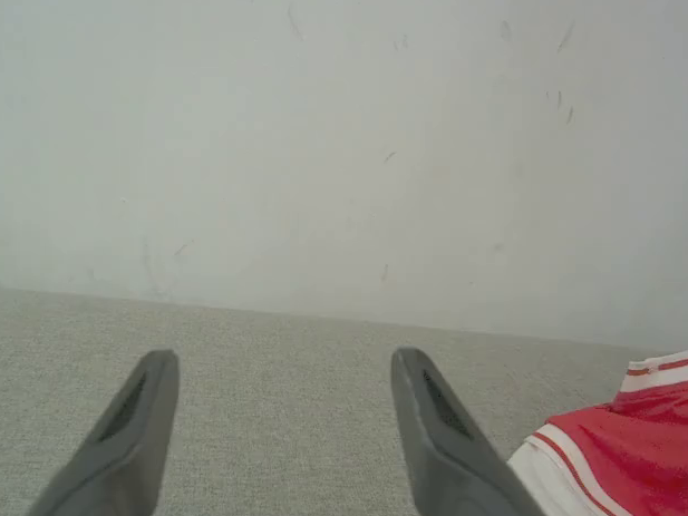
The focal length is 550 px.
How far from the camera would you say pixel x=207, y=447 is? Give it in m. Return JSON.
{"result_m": 0.28}
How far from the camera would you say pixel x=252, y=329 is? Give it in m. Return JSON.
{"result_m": 0.42}
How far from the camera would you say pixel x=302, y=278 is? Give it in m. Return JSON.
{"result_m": 0.62}
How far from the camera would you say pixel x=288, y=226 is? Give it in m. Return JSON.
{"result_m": 0.59}
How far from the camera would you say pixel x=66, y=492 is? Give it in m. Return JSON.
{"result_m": 0.07}
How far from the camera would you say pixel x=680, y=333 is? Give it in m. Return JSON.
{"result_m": 0.75}
